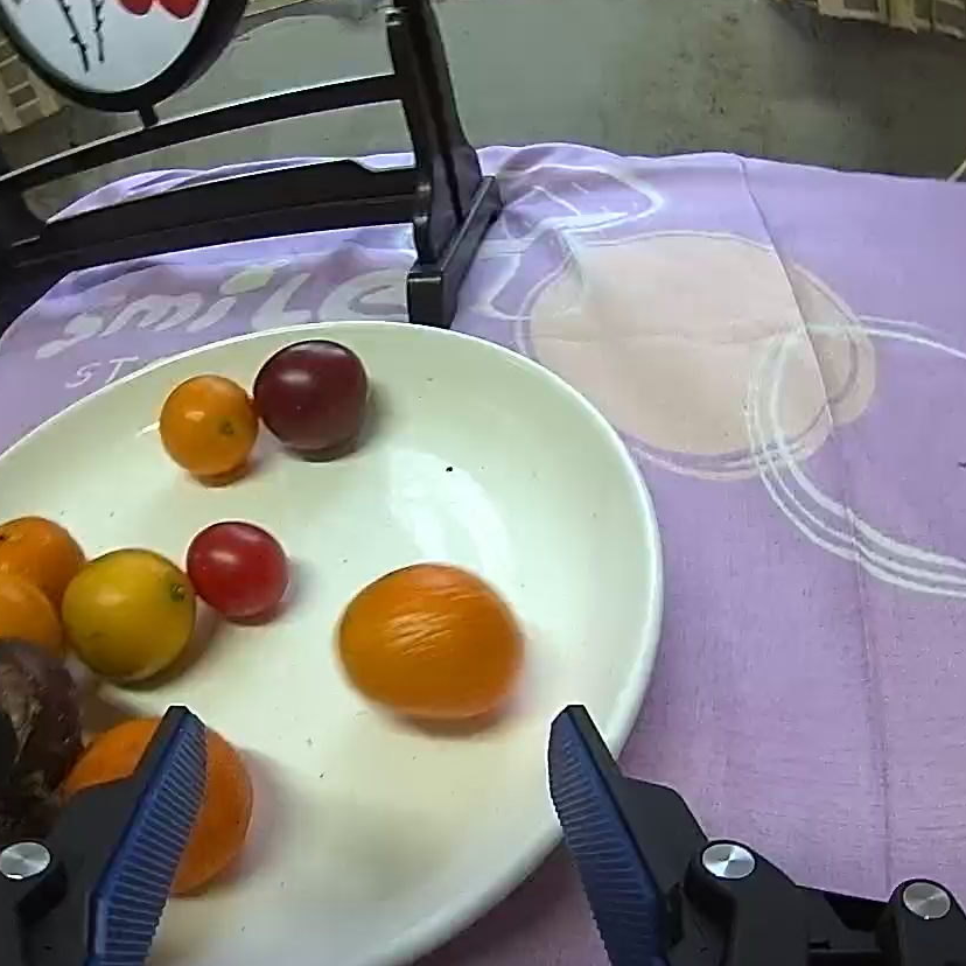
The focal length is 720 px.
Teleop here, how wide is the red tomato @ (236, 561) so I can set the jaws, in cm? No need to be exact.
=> About 3 cm, judging by the image.
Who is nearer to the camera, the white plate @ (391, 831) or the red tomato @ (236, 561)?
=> The white plate is closer to the camera.
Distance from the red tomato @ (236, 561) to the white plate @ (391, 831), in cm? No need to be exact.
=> They're about 9 cm apart.
